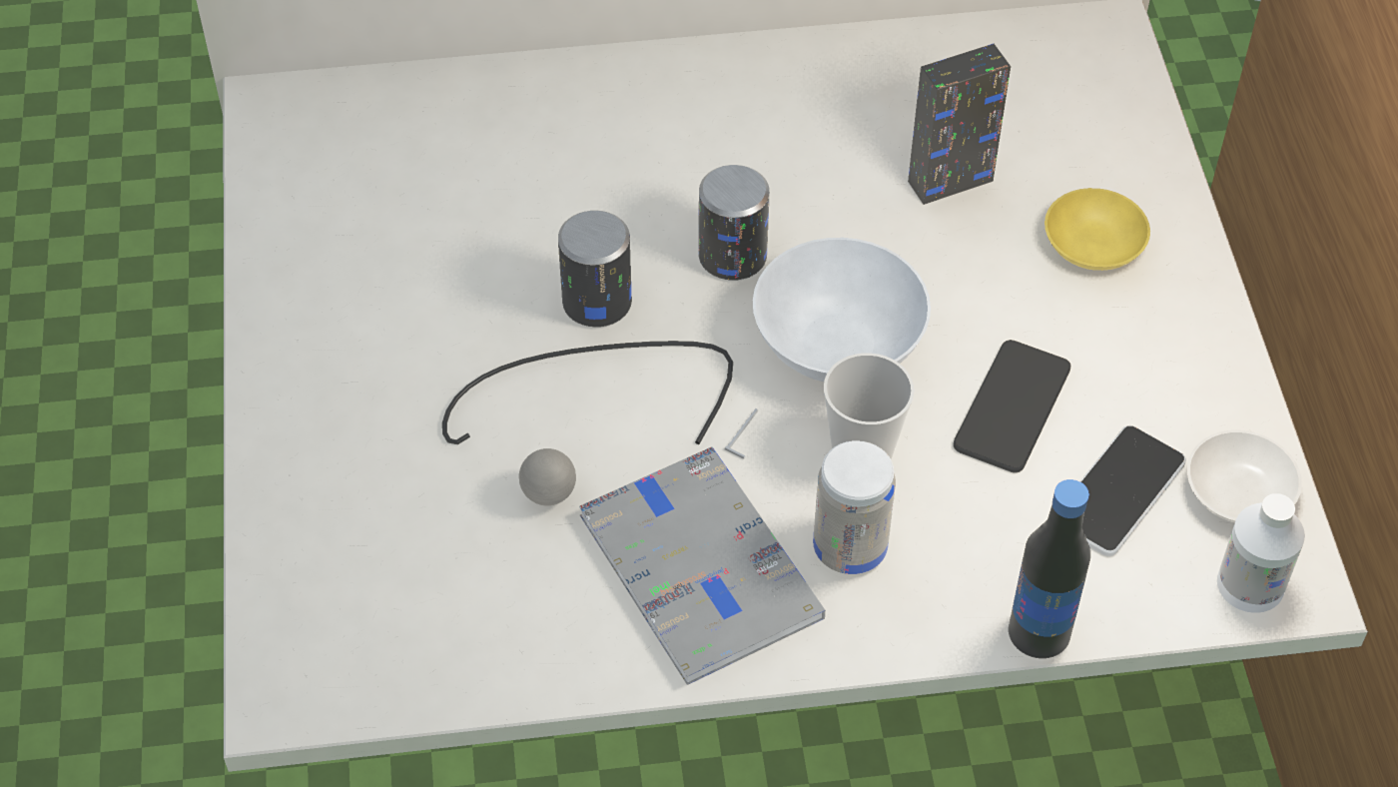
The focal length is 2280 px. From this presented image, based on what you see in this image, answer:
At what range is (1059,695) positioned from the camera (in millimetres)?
3074

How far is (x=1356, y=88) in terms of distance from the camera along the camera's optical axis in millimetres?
2496

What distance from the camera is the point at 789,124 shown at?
258.8cm

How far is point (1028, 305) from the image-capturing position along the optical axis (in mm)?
2427

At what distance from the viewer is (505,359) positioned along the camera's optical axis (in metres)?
2.380

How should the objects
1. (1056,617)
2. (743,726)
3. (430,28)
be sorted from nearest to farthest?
(1056,617)
(430,28)
(743,726)

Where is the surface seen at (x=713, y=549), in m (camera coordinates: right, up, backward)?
(0.014, -0.152, -2.217)

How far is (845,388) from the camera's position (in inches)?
89.69

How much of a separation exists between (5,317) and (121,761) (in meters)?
0.812

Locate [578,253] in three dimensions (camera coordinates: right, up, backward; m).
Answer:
(-0.123, 0.143, -2.324)

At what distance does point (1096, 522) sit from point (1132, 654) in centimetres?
14.7

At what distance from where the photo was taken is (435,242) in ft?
8.131

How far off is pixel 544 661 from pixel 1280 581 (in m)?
0.700

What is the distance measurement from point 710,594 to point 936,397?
34.3 cm

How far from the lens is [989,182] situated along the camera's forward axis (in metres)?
2.532

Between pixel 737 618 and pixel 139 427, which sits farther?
pixel 139 427

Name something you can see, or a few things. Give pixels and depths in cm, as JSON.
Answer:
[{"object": "bowl", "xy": [1096, 229], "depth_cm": 248.7}, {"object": "phone", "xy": [1012, 405], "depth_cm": 233.4}]

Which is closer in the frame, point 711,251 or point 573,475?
point 573,475
